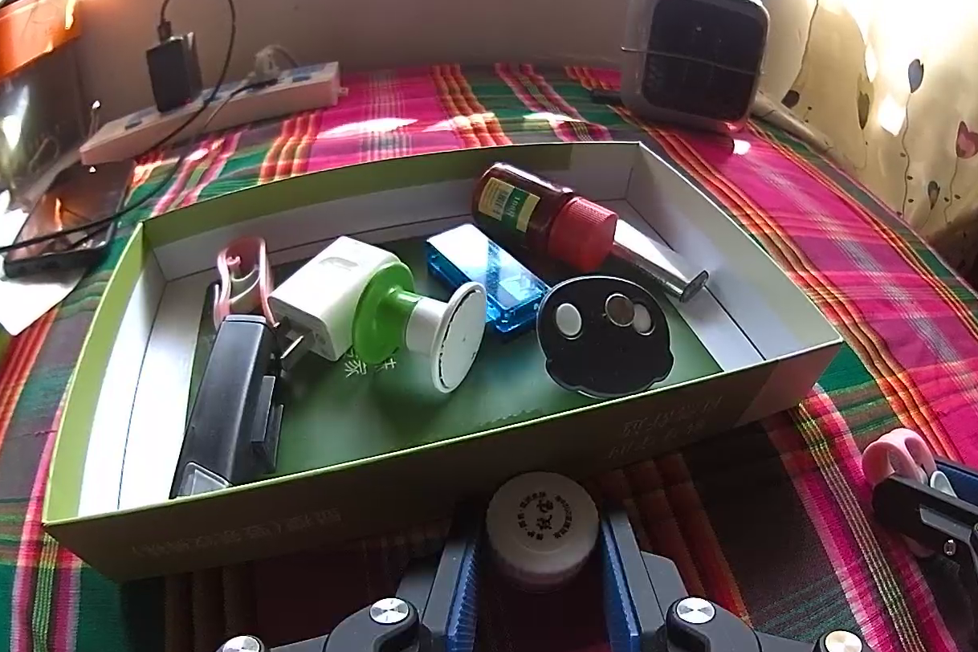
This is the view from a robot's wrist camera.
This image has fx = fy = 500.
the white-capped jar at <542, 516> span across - 0.026 m
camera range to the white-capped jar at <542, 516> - 0.114 m
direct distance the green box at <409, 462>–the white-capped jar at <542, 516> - 0.034 m
